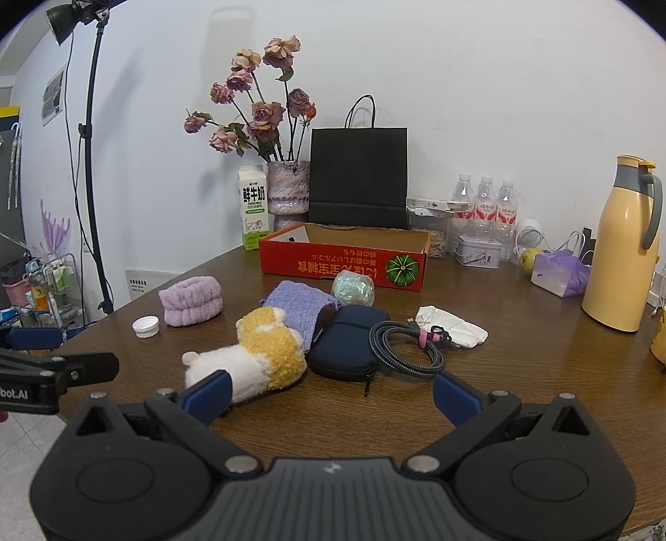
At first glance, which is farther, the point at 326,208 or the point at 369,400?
the point at 326,208

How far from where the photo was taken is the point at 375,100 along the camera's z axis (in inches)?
28.71

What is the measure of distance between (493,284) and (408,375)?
0.385m

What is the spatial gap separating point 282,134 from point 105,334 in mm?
746

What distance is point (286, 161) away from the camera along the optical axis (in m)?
0.739

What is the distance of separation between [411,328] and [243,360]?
0.654 feet

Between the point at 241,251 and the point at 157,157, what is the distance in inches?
24.62

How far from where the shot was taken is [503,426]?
2.80 inches

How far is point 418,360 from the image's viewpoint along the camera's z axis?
342 millimetres

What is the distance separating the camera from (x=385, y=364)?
30.2cm

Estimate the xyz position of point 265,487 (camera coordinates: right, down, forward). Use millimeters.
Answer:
(-12, 34, 48)

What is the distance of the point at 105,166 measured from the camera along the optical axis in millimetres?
1042

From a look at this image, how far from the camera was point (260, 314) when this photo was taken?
321mm

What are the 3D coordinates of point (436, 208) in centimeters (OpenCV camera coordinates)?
(24.2, -21.7, 68.1)

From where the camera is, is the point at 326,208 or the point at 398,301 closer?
the point at 398,301

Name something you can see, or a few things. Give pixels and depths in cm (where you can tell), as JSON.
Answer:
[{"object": "coiled black cable", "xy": [410, 345]}, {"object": "navy zip case", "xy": [347, 341], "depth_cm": 33.2}, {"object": "open red cardboard box", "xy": [341, 261]}, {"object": "white cap", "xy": [147, 326], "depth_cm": 37.5}, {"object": "shiny green ball", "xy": [354, 286], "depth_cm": 42.5}, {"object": "white cloth", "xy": [453, 327], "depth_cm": 39.0}]

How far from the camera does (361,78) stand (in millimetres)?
711

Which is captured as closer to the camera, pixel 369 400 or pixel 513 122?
pixel 369 400
